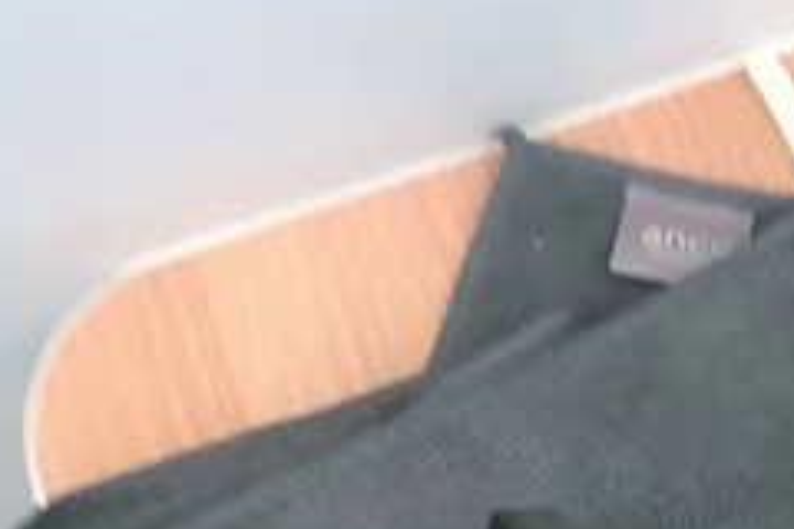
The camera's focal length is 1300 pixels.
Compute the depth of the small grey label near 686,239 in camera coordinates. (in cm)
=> 36
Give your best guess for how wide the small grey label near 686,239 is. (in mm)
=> 32
